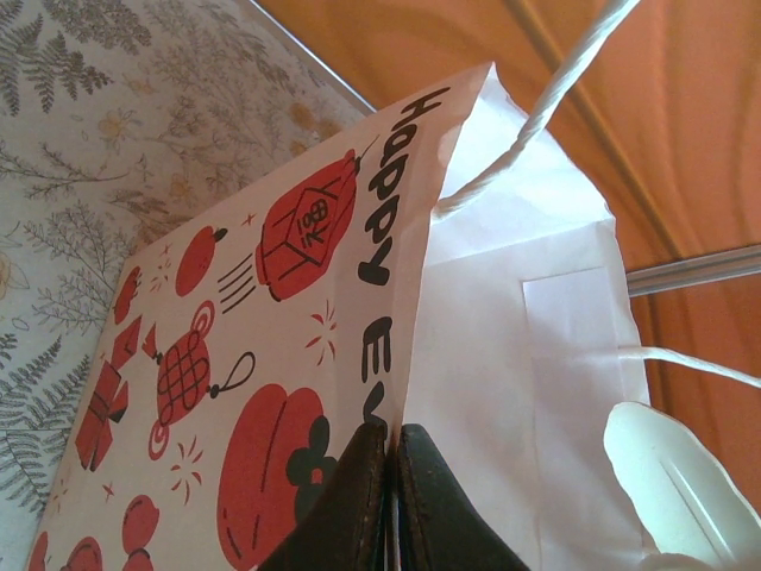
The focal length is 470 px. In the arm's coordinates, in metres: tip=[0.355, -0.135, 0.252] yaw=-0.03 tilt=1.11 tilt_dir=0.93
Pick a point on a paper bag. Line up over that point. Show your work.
Paper bag: at (274, 309)
Going straight down, the gripper lands at: (132, 450)
Gap right in the picture: about 0.007 m
Gap up in the picture: about 0.042 m
Picture right, in the arm's axes = (cos(yaw), sin(yaw)) = (cos(-0.03), sin(-0.03)) = (1.000, -0.030)
Picture up, in the arm's axes = (-sin(yaw), cos(yaw)) = (0.030, 1.000)
Move = gap right * picture right + gap up * picture up = 0.007 * (1.000, -0.030) + 0.042 * (0.030, 1.000) = (0.008, 0.042) m
Goal = tip + move = (0.355, -0.135) + (0.008, 0.042) = (0.363, -0.093) m
Length of the move = sqrt(0.008^2 + 0.042^2) = 0.043 m
Lined up before the move (within 0.02 m)? 0.043 >= 0.02, so no
